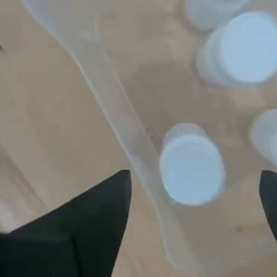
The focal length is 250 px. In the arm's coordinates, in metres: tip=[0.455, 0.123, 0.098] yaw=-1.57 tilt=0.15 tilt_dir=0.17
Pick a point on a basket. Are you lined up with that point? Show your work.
Basket: at (105, 91)
Where the gripper would land: (189, 156)
Error right in the picture ~ -0.068 m
Error up in the picture ~ 0.034 m
Picture right, in the arm's axes = (cos(yaw), sin(yaw)) = (cos(-1.57), sin(-1.57)) = (0.001, -1.000)
Picture up, in the arm's axes = (-sin(yaw), cos(yaw)) = (1.000, 0.001)
Move = error right * picture right + error up * picture up = -0.068 * (0.001, -1.000) + 0.034 * (1.000, 0.001) = (0.034, 0.068) m
New position = tip + move = (0.455, 0.123) + (0.034, 0.068) = (0.489, 0.191) m
Distance to move = sqrt(0.034**2 + 0.068**2) = 0.076 m
Lined up (within 0.02 m)? 0.076 >= 0.02, so no
